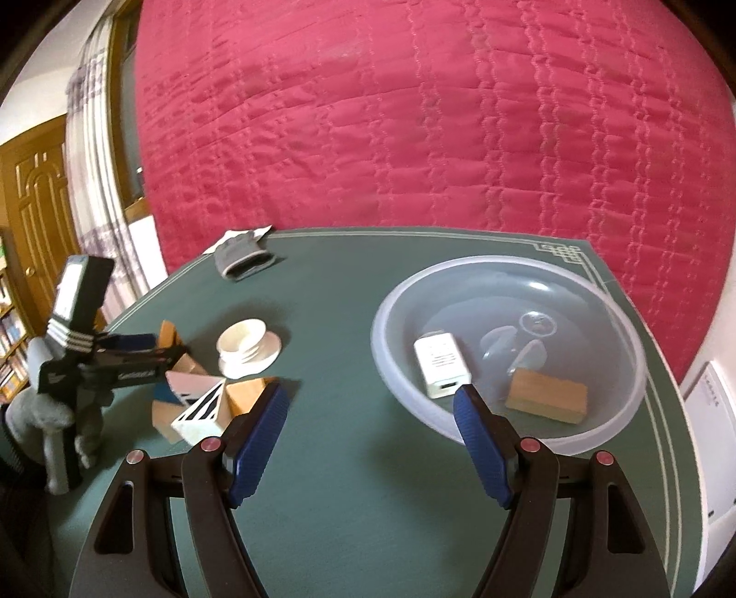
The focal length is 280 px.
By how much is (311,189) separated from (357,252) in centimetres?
20.4

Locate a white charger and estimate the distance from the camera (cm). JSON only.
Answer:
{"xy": [442, 364], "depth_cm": 18.5}

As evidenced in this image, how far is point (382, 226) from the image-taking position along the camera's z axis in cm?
50.8

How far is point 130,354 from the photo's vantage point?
173 millimetres

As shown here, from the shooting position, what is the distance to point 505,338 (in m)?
0.222

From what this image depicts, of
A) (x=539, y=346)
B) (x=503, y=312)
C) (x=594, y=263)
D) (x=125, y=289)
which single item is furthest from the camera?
(x=125, y=289)

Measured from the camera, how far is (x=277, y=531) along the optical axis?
118 mm

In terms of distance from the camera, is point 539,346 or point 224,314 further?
point 224,314

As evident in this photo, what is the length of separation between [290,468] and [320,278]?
0.832 ft

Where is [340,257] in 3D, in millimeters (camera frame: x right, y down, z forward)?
(-42, -78, 410)

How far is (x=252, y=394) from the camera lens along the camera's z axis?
0.603ft

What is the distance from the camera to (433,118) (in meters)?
0.378

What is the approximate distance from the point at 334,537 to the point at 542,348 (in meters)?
0.205

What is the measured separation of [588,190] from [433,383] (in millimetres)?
445

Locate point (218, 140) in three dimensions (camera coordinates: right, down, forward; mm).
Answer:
(-355, -406, 513)

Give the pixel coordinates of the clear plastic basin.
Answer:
[598,295]

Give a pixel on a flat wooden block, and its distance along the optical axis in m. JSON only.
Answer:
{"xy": [548, 396], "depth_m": 0.154}

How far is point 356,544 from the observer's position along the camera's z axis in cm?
11.1

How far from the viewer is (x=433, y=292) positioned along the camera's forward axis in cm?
26.8

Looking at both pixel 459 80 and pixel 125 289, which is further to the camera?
pixel 125 289
